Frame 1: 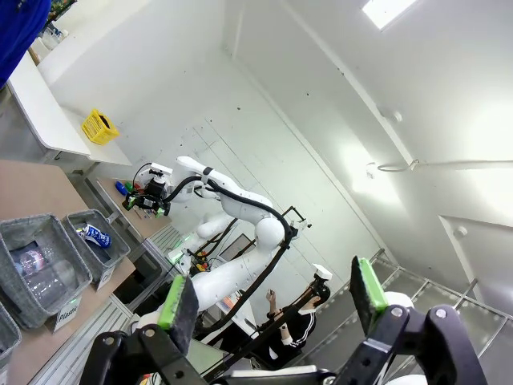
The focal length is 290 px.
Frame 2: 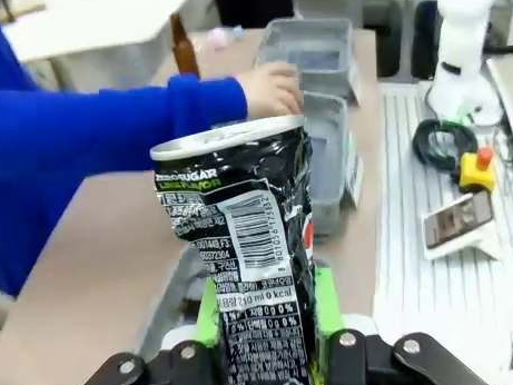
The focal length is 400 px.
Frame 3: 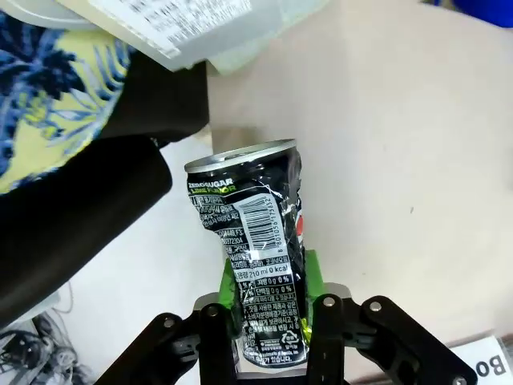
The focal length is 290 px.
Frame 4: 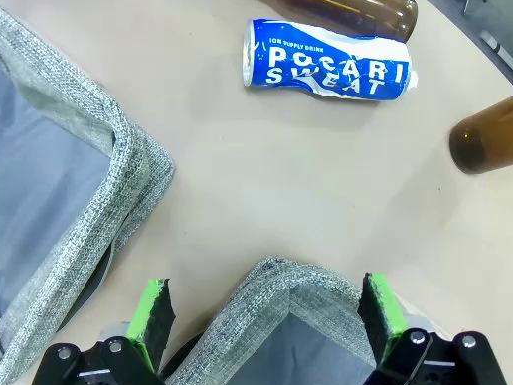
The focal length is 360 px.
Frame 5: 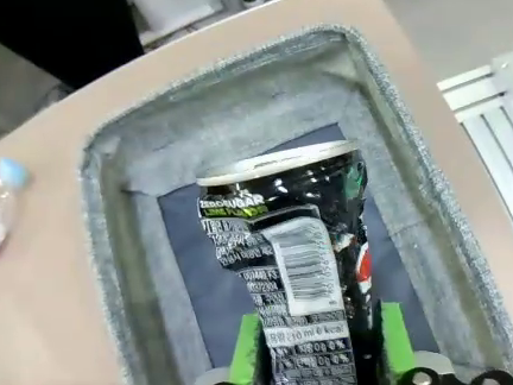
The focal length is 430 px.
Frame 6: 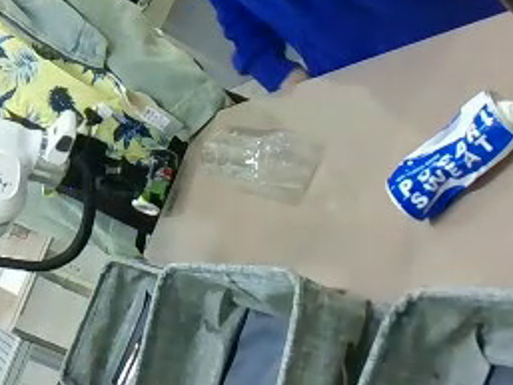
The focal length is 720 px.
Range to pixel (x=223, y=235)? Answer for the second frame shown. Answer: 0.1 metres
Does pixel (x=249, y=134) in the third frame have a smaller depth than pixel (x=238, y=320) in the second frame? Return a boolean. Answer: false
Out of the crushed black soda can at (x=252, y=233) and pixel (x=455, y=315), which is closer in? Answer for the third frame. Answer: the crushed black soda can at (x=252, y=233)
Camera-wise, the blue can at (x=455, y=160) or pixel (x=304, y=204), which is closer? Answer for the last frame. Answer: the blue can at (x=455, y=160)
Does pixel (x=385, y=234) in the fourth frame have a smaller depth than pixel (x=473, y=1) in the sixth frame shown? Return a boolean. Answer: true
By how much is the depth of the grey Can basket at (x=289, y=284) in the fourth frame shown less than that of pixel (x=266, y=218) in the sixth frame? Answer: 0.8 metres
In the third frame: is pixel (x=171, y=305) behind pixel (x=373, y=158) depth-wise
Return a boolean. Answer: true
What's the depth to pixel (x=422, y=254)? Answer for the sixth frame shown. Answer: 0.6 metres
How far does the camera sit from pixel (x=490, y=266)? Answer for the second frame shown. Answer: 0.7 metres
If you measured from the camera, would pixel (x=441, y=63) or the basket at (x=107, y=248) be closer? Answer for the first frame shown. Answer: the basket at (x=107, y=248)
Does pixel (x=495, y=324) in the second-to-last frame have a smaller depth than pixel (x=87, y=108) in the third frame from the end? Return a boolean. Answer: false
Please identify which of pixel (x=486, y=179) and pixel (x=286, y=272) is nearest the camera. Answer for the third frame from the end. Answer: pixel (x=286, y=272)
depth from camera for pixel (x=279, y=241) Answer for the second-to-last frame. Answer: 0.1 metres
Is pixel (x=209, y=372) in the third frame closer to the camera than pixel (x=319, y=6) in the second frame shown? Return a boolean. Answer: true
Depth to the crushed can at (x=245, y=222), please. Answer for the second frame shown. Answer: 0.1 metres
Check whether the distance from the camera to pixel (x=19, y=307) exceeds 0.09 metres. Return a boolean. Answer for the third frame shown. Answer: true
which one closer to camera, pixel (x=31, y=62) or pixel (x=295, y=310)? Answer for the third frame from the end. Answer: pixel (x=31, y=62)
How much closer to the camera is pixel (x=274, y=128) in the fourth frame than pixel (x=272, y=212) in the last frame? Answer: 0.6 metres
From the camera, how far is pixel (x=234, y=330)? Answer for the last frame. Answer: 0.8 metres
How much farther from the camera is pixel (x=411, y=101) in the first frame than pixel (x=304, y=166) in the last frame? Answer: 0.7 metres
